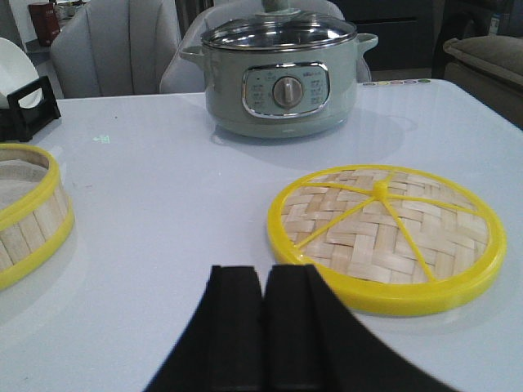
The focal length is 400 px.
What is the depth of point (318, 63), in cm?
54.4
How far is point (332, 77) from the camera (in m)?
0.56
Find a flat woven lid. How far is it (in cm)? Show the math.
Position in the image: (384, 237)
Endpoints: (267, 224), (503, 255)
Apparent size = sqrt((503 - 267)^2 + (255 - 224)^2) = 238 px
Physical size: about 20.6 cm
Depth = focal length * physical size / apparent size = 400 * 20.6 / 238 = 34.6 cm
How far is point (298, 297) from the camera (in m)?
0.10
